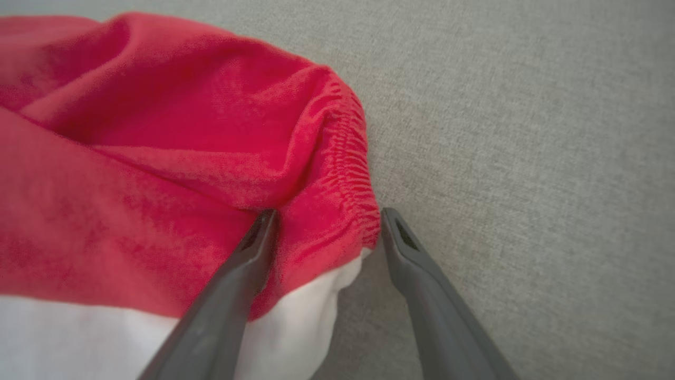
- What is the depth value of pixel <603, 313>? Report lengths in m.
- 0.08 meters
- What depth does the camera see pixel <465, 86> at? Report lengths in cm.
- 12 centimeters
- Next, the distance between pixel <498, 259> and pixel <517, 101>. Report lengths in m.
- 0.07 meters
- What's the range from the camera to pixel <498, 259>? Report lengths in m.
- 0.09 meters
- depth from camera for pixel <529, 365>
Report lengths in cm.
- 8 centimeters
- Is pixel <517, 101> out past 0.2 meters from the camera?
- no
